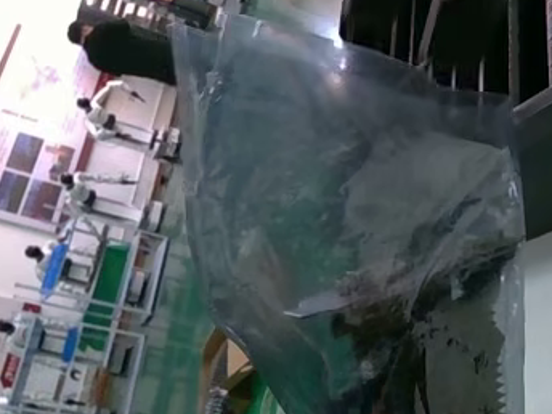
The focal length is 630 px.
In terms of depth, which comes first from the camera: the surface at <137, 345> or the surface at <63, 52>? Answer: surface at <137, 345>
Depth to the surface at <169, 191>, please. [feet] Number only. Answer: 26.0
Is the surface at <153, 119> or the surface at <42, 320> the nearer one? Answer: surface at <42, 320>
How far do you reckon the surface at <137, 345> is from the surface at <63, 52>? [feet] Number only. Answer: 14.3
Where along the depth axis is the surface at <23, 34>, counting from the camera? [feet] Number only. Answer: 28.2
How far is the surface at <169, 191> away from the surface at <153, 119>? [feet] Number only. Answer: 3.8
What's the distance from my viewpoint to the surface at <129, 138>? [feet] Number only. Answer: 26.7
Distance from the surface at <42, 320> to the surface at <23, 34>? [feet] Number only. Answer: 13.6
